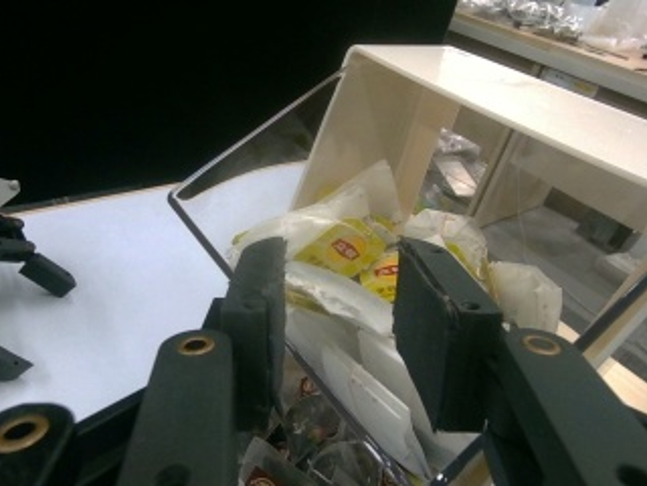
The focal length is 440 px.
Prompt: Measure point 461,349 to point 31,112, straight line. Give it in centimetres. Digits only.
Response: 62.5

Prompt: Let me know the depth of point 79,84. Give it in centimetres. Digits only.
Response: 55.2

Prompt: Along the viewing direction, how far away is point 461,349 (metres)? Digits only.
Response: 0.075

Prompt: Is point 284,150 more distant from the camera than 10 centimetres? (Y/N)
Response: Y

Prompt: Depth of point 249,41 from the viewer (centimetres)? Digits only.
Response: 69.3

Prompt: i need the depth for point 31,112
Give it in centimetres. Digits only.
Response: 52.8

